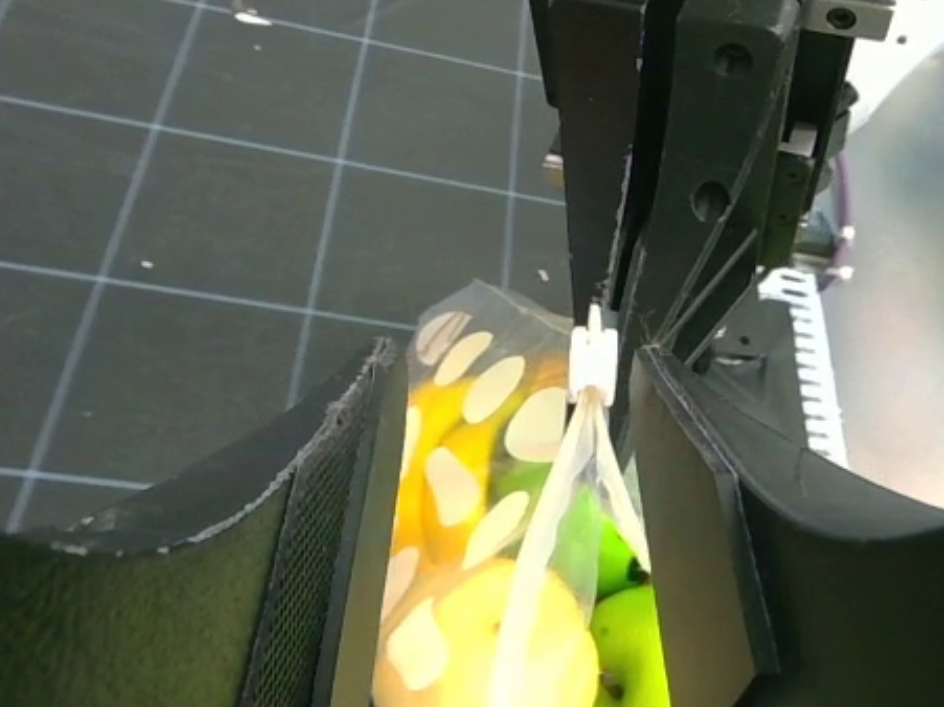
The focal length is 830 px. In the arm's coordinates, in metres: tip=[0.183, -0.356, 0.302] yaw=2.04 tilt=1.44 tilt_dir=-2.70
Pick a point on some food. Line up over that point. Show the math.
Food: pixel (438, 641)
Going straight down, the gripper lands at: (386, 615)
Offset right in the image ≈ 0.007 m
Offset up in the image ≈ -0.028 m
Image right, in the arm's axes = (cos(yaw), sin(yaw)) = (cos(2.04), sin(2.04)) = (-0.452, 0.892)
Image up, in the arm's axes = (-sin(yaw), cos(yaw)) = (-0.892, -0.452)
Move = offset right · image right + offset up · image up = 0.007 · (-0.452, 0.892) + (-0.028) · (-0.892, -0.452) = (0.022, 0.019) m
Goal = tip + move = (0.183, -0.356) + (0.022, 0.019) = (0.205, -0.337) m
Length of the move = √(0.022² + 0.019²) = 0.029 m
Already lined up (within 0.02 m)? 0.029 ≥ 0.02, so no
